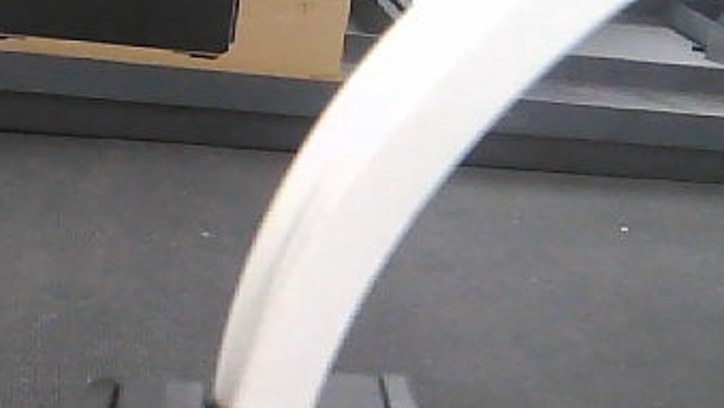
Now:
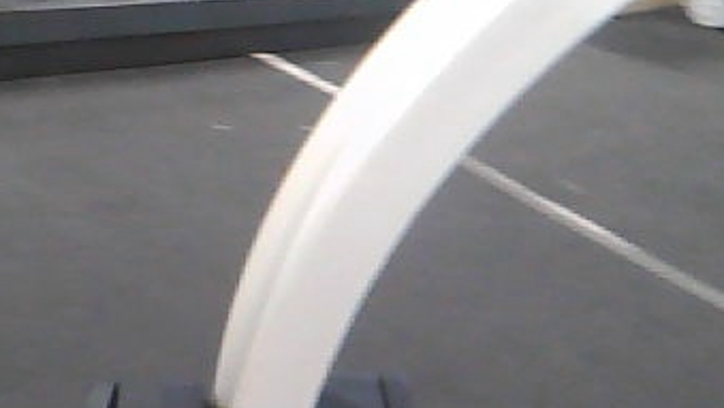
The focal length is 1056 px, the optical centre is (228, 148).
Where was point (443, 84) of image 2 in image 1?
moved
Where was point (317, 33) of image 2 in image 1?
hidden
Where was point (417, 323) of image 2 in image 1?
[677, 403]
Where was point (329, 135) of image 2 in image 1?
moved
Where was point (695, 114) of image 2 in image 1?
out of view
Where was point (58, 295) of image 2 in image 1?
hidden
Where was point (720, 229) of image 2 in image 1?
out of view
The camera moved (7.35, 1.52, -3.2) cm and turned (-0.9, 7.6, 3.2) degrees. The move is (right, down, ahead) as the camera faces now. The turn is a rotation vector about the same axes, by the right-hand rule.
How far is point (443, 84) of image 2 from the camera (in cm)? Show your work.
Match in image 1: it moved, so can't triangulate
Depth by eye ≈ 9.7 cm
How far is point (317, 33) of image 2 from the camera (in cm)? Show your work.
Match in image 1: hidden, so can't triangulate
Depth by eye ≈ 134.8 cm
